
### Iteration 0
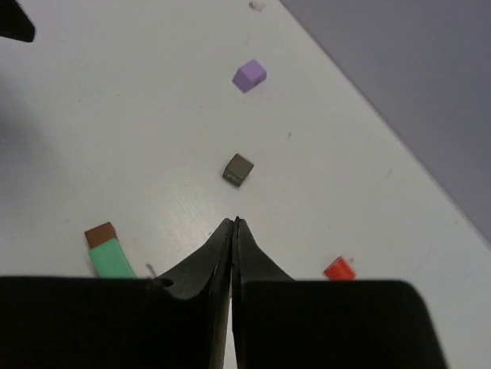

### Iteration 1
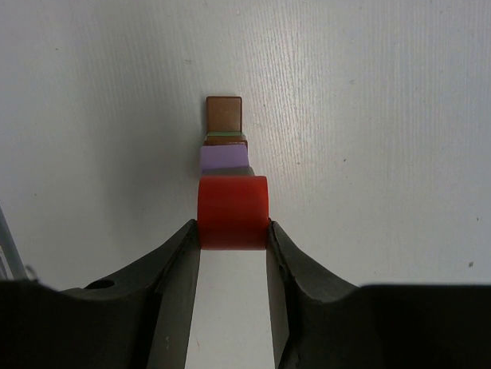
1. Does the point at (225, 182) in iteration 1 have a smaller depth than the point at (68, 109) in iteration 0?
Yes
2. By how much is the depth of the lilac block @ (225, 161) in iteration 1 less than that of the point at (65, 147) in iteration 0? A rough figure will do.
21 centimetres
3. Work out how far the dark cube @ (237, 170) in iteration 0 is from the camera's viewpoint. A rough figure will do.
42 centimetres
